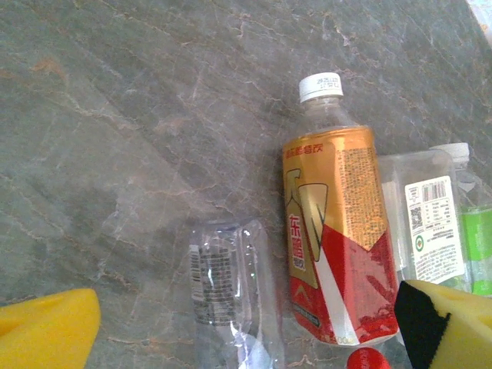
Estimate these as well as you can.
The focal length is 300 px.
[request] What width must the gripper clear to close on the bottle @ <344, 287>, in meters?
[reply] 0.065 m or so.
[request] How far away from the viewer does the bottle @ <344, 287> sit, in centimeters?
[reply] 18.6 cm or so.
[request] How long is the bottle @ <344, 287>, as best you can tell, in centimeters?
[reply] It comes to about 17.9 cm.
